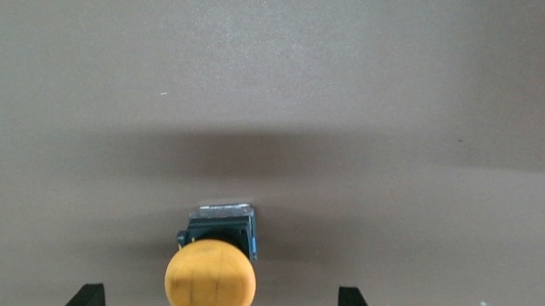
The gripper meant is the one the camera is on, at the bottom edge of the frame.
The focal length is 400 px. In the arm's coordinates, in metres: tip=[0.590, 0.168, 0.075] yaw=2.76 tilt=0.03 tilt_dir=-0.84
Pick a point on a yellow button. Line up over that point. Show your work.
Yellow button: at (209, 276)
Going straight down, the gripper lands at: (225, 297)
Gap right in the image ≈ -0.006 m
Gap up in the image ≈ 0.009 m
Image right, in the arm's axes = (cos(yaw), sin(yaw)) = (cos(2.76), sin(2.76)) = (-0.928, 0.372)
Image up, in the arm's axes = (-sin(yaw), cos(yaw)) = (-0.372, -0.928)
Move = gap right × image right + gap up × image up = -0.006 × (-0.928, 0.372) + 0.009 × (-0.372, -0.928) = (0.002, -0.011) m
New position = tip + move = (0.590, 0.168) + (0.002, -0.011) = (0.592, 0.157) m
Length of the move = √(0.002² + (-0.011)²) = 0.011 m
Lined up before moving (within 0.02 m)? 0.011 < 0.02, so yes
